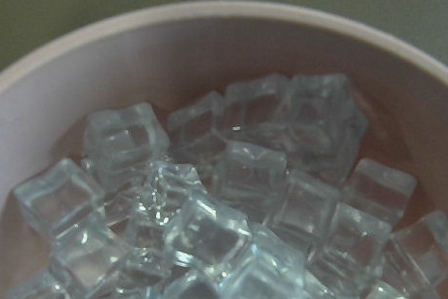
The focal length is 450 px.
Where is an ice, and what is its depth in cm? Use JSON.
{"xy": [56, 200], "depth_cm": 16.2}
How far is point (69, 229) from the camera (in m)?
0.162
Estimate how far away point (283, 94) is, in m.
0.146
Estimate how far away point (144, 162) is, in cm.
16.3
